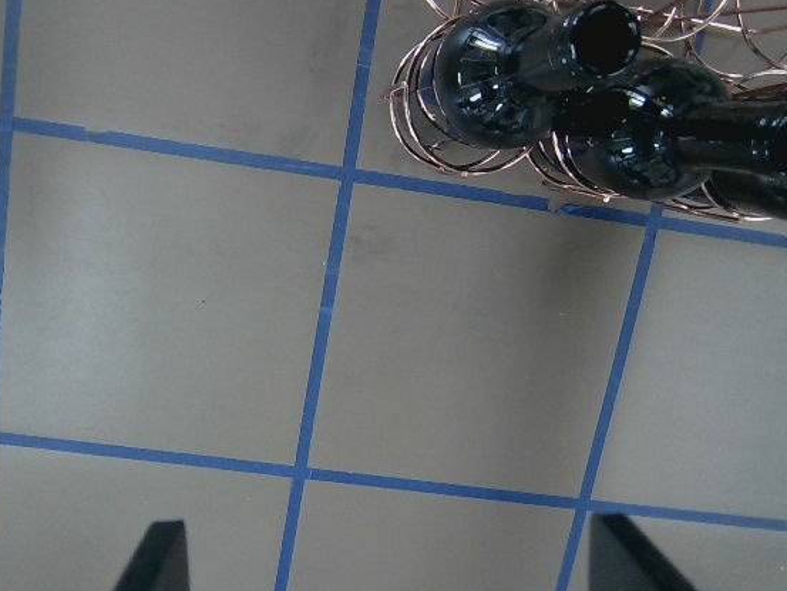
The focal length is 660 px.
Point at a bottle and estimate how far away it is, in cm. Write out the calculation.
Pixel: (507, 63)
Endpoints: (535, 4), (535, 141)
Span in the image = 141 - 4 = 137 px
Physical span: about 6.4 cm
Depth = focal length * physical span / span in the image = 660 * 6.4 / 137 = 30.8 cm
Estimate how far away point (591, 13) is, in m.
0.229
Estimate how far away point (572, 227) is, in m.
0.499
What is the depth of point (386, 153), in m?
0.481
